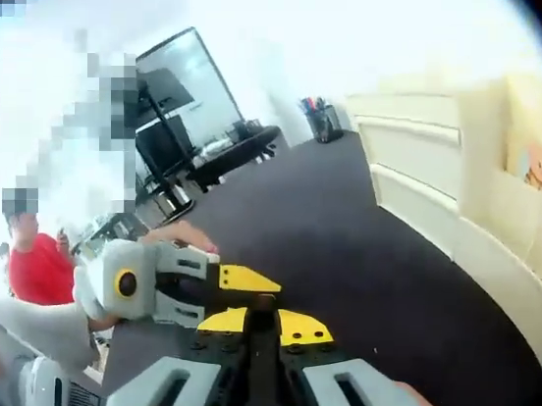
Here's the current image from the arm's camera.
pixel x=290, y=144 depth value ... 127.5cm
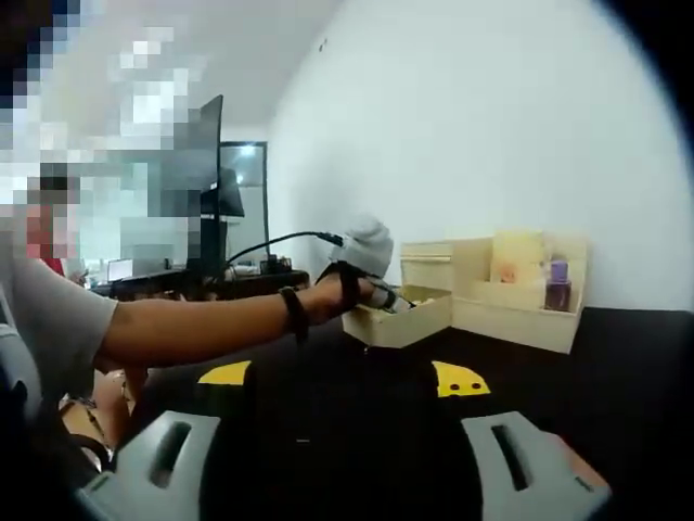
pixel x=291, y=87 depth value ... 161.7cm
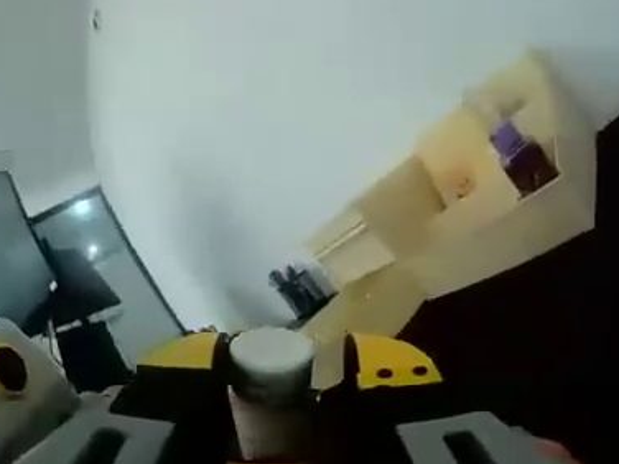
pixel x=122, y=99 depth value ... 132.0cm
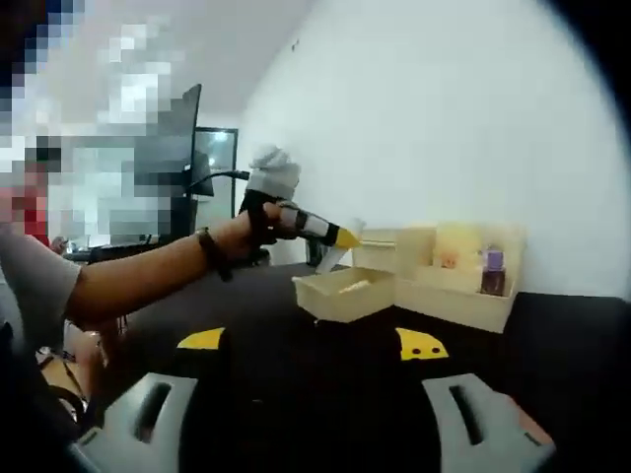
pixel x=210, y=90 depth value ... 167.9cm
